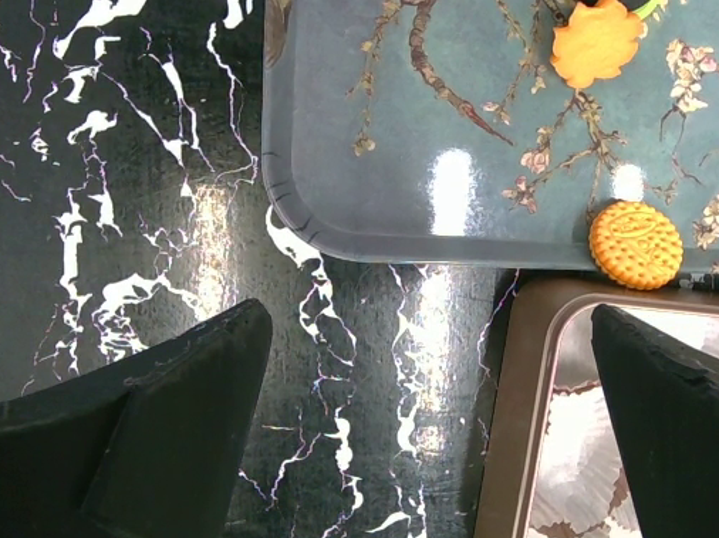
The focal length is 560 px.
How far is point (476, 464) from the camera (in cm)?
30.2
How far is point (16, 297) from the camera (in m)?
0.248
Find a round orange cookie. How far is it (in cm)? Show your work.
Pixel: (635, 243)
Edges: (595, 218), (677, 273)
Apparent size = √((677 - 595)² + (273 - 218)²) = 99 px
Physical size ≈ 4.8 cm
Distance = focal length · physical size / apparent size = 560 · 4.8 / 99 = 27.2 cm
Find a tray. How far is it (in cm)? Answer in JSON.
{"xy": [408, 73], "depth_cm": 26.4}
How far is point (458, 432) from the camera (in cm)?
29.8
